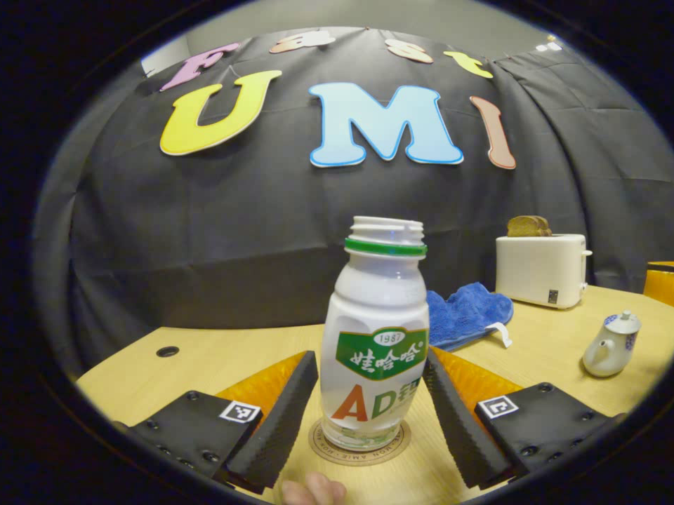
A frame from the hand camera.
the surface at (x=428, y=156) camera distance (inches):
17
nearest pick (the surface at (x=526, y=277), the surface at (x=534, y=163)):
surface at (x=526, y=277)
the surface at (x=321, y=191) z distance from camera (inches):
17
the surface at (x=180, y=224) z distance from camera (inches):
17
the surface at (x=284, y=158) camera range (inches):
16
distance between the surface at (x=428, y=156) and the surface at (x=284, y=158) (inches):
12
